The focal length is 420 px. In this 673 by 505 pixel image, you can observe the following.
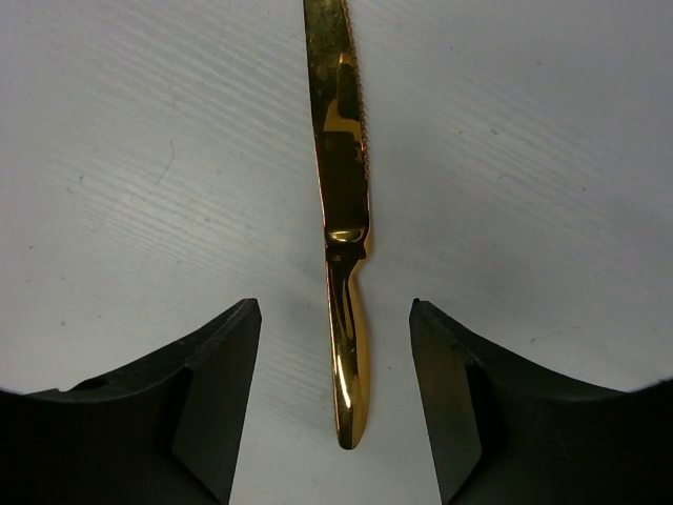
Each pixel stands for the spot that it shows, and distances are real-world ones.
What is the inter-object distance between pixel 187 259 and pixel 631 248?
179mm

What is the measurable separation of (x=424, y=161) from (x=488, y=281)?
0.185 ft

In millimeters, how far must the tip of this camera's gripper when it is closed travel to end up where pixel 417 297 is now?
43

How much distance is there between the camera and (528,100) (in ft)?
0.467

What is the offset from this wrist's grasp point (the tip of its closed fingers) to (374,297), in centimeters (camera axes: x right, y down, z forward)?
(1.8, -0.1, 2.7)

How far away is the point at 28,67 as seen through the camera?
152 millimetres

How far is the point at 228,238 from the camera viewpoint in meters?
0.171

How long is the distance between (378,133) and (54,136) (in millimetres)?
126

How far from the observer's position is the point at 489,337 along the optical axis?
0.179 m

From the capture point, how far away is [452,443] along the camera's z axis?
0.093 meters

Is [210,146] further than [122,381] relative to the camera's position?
Yes

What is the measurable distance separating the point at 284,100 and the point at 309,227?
0.160 feet

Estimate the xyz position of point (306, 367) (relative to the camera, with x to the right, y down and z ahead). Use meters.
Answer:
(-0.012, 0.054, 0.192)

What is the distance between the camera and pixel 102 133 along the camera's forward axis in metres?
0.159

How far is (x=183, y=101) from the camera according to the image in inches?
5.98

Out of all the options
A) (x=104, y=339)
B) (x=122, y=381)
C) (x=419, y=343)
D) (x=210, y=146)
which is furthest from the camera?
(x=104, y=339)

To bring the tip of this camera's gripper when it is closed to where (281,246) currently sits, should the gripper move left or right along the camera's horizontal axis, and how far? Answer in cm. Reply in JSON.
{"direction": "left", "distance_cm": 2.1}

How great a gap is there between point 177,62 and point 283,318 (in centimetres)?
10.9

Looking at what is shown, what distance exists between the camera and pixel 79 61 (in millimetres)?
149

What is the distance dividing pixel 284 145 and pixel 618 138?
12.0cm

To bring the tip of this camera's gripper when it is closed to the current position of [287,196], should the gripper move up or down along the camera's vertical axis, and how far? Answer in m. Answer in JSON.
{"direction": "up", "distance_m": 0.042}

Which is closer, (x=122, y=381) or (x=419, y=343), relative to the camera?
(x=122, y=381)

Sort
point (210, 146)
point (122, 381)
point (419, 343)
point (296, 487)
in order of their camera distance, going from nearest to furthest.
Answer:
point (122, 381), point (419, 343), point (210, 146), point (296, 487)

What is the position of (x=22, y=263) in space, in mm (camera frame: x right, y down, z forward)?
(-139, 6, 184)

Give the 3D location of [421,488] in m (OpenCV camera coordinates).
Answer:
(0.046, 0.125, 0.216)

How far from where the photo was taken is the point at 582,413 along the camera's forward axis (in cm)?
4.4
